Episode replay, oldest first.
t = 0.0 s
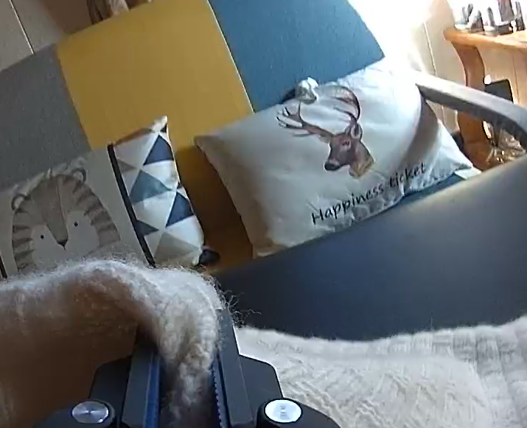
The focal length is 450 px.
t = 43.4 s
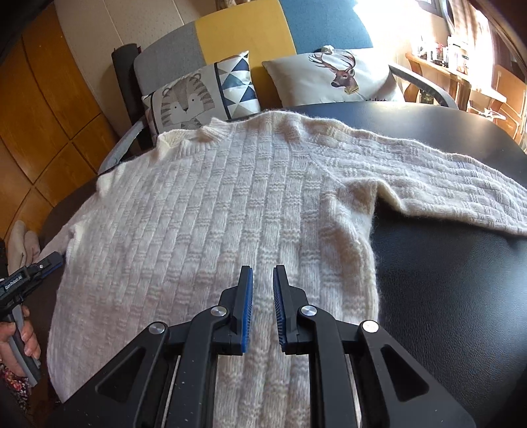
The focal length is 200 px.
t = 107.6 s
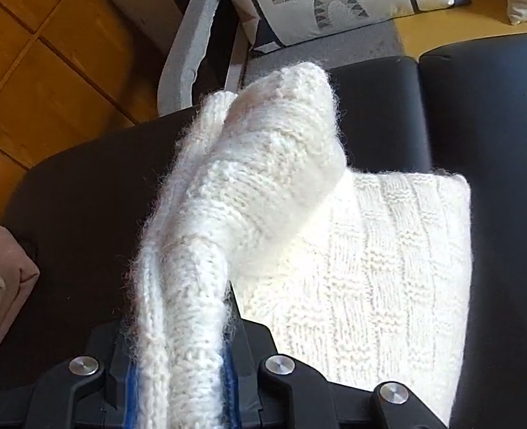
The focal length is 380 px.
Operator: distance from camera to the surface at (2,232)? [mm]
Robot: 577 millimeters
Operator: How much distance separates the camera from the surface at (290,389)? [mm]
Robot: 75 millimeters
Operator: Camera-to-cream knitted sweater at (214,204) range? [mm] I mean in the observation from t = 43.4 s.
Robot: 207 millimeters
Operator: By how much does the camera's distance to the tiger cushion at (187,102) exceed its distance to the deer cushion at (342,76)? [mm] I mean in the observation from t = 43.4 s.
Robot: 136 millimeters
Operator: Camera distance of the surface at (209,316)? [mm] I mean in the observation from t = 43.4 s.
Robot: 76 millimeters
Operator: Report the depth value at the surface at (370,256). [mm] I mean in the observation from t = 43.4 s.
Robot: 124 millimeters
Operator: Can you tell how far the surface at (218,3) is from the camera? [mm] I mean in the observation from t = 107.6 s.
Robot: 796 millimeters
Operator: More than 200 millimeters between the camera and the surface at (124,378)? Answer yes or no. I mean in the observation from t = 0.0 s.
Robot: No
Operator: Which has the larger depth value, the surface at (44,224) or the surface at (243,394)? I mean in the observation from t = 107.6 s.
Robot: The surface at (44,224)
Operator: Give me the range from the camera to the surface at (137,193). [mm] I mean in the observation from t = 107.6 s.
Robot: 516 millimeters
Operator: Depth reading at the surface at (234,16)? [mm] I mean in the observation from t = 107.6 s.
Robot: 902 millimeters
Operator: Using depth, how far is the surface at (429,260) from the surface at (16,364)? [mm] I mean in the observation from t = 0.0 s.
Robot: 430 millimeters
